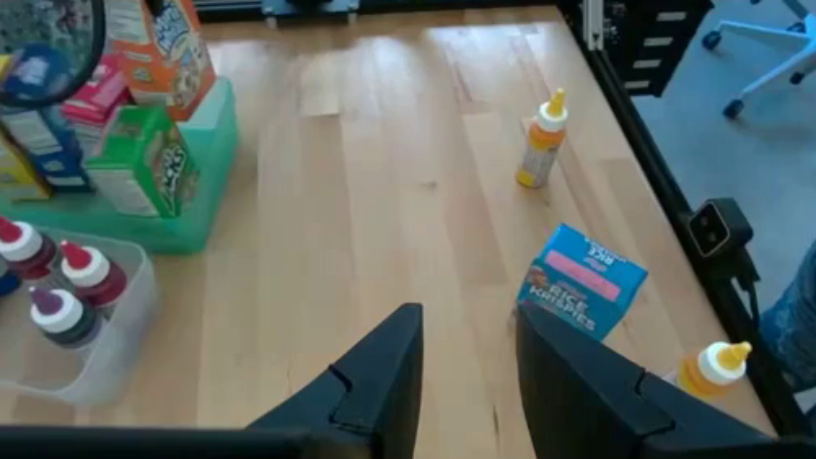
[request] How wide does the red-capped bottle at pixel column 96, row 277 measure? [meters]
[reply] I'd say 0.034 m.
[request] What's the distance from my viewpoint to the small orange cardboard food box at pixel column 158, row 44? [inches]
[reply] The small orange cardboard food box at pixel column 158, row 44 sits about 16.2 in away.
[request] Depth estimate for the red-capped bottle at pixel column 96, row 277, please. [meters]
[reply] I'd estimate 0.386 m.
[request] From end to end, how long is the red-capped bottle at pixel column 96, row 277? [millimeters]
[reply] Around 50 mm long.
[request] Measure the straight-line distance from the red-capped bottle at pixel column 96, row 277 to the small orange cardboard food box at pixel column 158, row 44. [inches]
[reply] My estimate is 7.3 in.
